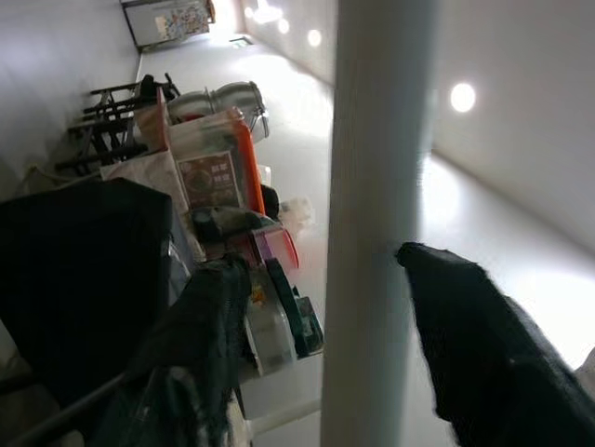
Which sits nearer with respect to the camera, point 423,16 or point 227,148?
point 423,16

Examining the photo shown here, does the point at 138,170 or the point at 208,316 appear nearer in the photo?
the point at 208,316

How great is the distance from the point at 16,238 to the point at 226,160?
634 mm

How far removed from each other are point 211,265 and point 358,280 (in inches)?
1.64

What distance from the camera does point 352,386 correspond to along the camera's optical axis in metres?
0.112

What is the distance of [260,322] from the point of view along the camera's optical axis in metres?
1.254

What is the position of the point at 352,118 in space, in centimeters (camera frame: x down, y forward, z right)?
(-2.8, 10.3, 1.5)

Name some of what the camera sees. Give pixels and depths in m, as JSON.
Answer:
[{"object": "leg", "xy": [376, 214], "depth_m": 0.103}]

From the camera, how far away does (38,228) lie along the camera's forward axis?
890mm

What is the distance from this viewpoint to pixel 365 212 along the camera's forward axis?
103 mm

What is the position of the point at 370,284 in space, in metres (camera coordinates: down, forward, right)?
(0.017, 0.106, 0.020)

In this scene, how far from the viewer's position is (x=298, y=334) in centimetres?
130.9

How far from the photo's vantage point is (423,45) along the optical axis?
91mm

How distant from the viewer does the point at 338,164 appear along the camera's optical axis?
0.361 ft

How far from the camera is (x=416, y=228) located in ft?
0.351

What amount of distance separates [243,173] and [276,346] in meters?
0.615

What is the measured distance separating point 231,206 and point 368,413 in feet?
4.258

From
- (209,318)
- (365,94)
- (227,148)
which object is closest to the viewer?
(209,318)
